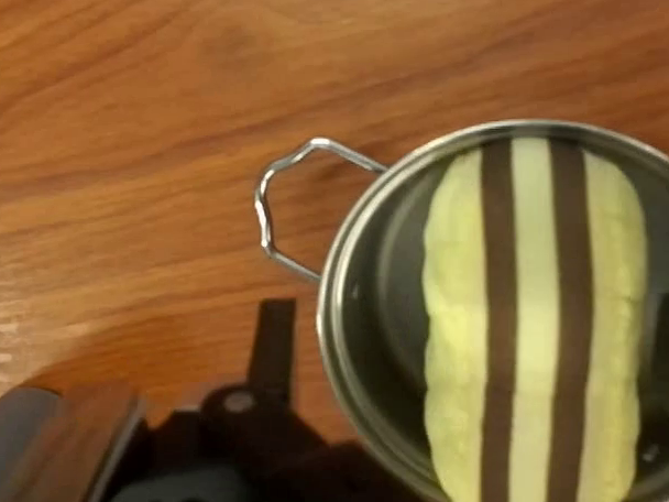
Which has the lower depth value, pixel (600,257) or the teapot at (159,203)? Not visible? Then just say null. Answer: null
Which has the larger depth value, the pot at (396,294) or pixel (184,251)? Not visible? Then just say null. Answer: Pixel (184,251) sits farther back.
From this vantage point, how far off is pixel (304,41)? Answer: Depth: 21.6 cm.
